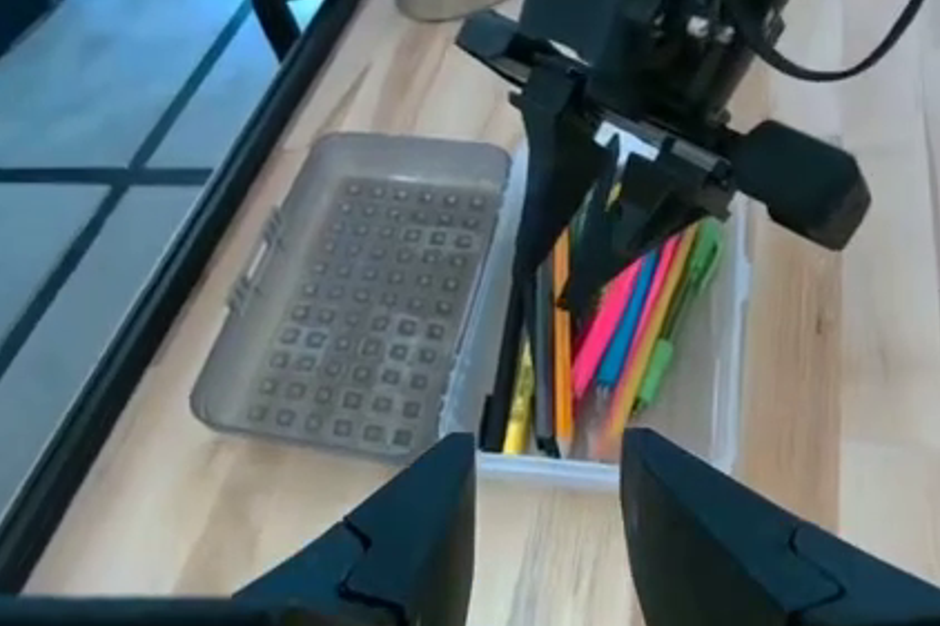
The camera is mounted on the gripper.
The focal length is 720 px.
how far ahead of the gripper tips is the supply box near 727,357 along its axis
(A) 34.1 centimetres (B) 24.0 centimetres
B
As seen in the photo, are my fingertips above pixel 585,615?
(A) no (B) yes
B
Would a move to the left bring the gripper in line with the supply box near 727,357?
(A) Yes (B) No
B
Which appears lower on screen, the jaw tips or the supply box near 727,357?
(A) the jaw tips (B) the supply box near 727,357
A
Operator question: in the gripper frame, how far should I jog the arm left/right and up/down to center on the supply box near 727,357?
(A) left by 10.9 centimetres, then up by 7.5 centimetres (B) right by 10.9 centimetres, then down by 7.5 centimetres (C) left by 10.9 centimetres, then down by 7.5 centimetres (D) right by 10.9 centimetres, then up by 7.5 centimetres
B
